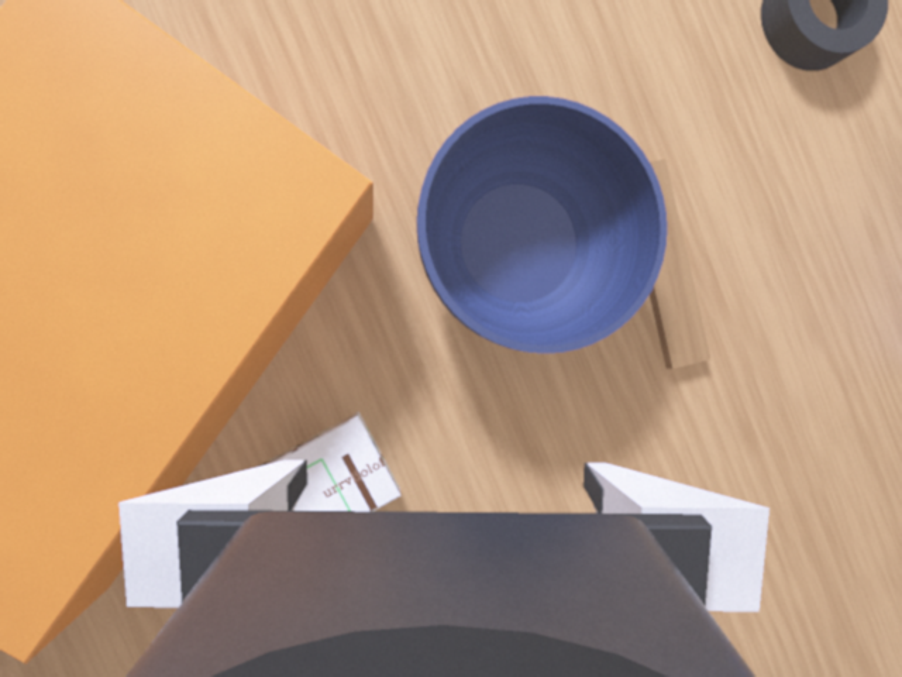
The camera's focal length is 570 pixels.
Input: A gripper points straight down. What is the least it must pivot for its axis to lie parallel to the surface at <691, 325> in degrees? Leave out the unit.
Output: 90
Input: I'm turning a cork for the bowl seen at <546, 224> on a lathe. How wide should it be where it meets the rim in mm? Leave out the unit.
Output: 95
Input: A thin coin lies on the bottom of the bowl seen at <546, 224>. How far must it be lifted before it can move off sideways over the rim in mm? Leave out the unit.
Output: 42
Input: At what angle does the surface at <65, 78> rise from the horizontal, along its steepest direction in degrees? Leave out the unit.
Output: 0
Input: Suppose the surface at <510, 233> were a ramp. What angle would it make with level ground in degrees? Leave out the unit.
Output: 0
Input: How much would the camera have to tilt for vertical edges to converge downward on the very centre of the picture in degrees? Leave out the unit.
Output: 8
